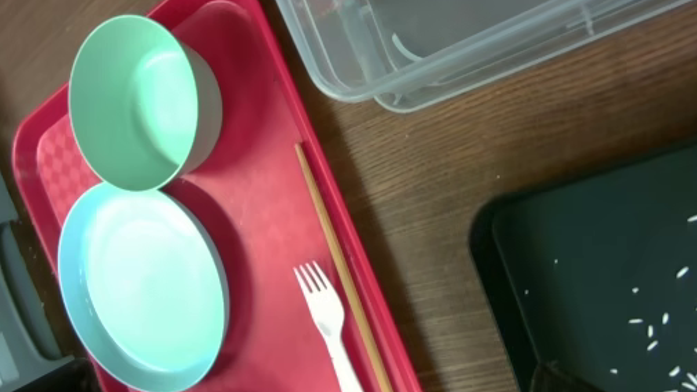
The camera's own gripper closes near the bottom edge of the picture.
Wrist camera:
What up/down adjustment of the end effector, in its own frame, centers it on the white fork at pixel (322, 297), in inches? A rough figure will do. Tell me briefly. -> Move the gripper 4 in down.
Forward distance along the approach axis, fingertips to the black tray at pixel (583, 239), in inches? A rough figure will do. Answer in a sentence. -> The gripper's remaining advance to be level with the black tray at pixel (583, 239) is 6 in.
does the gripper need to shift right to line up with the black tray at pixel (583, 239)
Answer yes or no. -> yes
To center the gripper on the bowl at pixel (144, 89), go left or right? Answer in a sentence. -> To reach the bowl at pixel (144, 89), the hand has to go left.
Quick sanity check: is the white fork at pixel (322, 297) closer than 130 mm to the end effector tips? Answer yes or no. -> no
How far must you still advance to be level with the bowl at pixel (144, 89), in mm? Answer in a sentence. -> Along the tool axis, the bowl at pixel (144, 89) sits beyond the tool tip by 289 mm.
